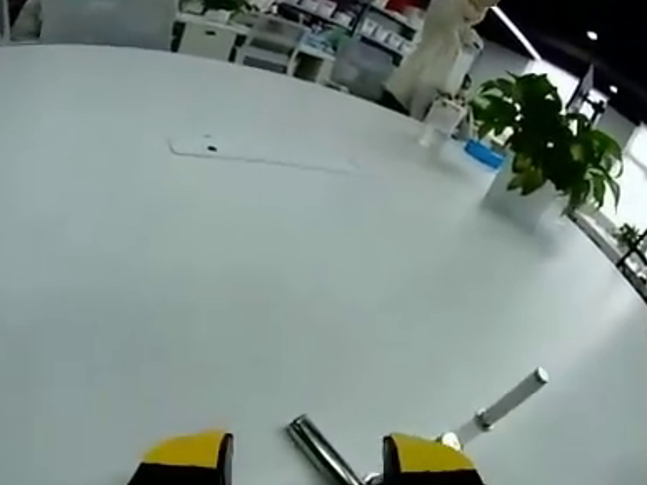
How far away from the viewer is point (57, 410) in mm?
107

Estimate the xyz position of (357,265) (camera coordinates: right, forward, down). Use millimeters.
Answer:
(29, 295, 20)

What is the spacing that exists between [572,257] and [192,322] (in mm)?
982

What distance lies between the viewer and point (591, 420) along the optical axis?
0.257m

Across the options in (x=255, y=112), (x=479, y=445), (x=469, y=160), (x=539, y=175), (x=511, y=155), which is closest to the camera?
(x=479, y=445)

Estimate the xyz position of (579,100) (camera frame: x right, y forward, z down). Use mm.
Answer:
(1487, 1532, -868)

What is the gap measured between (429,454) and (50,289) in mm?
198

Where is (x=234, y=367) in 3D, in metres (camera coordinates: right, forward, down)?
(-0.046, 0.169, 0.064)

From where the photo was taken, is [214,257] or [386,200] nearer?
[214,257]

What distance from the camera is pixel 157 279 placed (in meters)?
0.194

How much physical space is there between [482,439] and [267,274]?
188 mm

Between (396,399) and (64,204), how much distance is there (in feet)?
0.870

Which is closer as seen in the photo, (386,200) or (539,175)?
(386,200)

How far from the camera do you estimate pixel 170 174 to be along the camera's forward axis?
292 mm

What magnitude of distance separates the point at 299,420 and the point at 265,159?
0.311 m

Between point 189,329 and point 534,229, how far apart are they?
87.0 centimetres

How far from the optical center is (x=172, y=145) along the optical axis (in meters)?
0.335

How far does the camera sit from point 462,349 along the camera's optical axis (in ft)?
0.862

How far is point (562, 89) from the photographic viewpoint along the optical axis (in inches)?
177.76

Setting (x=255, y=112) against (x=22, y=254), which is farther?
(x=255, y=112)

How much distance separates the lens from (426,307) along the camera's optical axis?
0.944 feet

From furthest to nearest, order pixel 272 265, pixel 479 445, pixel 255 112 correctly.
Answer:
pixel 255 112, pixel 272 265, pixel 479 445

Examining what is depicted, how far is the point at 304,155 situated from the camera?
1.493 ft
